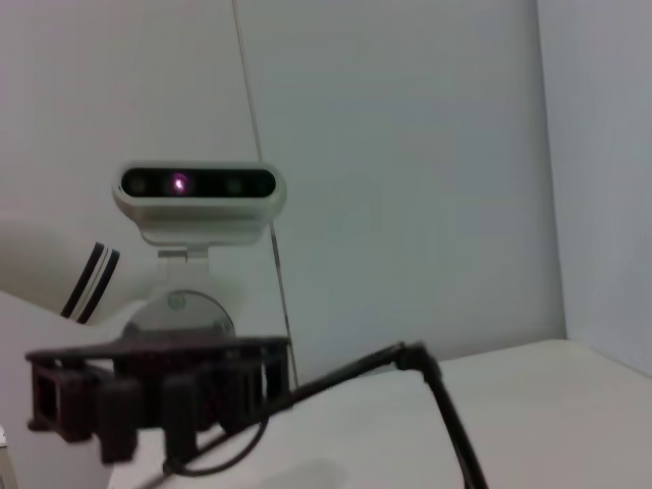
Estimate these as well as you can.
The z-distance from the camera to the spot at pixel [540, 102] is 77 cm.
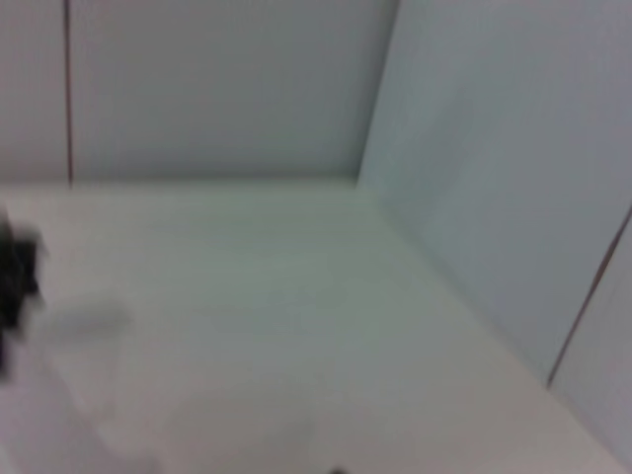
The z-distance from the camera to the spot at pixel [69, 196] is 63 cm.
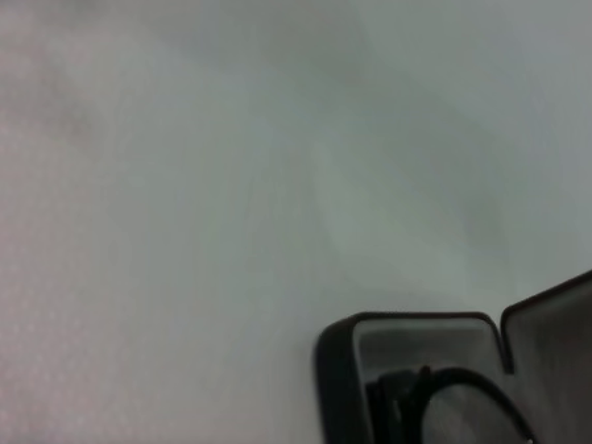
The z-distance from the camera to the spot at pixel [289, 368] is 20 cm.
